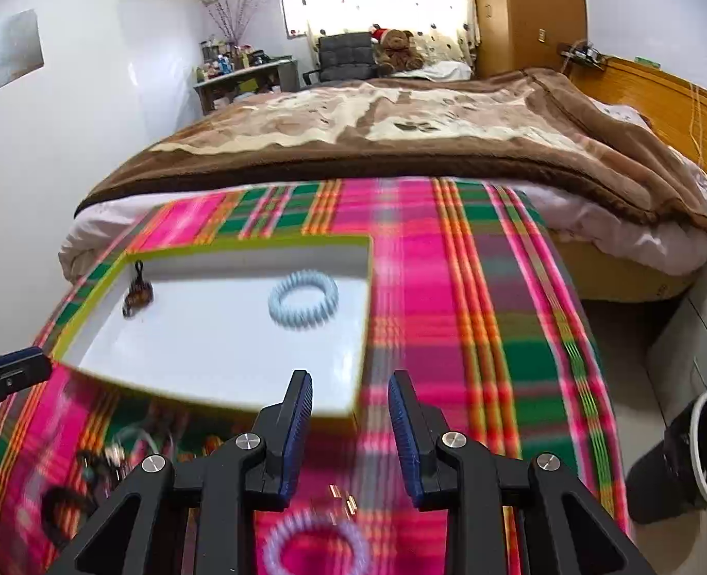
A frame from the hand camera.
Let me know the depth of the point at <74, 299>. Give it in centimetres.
It's 29.3 centimetres away.
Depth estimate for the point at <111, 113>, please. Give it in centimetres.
Roughly 119.7 centimetres.
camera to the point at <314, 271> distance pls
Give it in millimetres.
Close to 271 millimetres.
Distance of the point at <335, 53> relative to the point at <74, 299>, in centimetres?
approx 246.9 centimetres
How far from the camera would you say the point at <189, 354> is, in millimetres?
218 millimetres from the camera.
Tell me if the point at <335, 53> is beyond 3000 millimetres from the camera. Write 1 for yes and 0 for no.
0
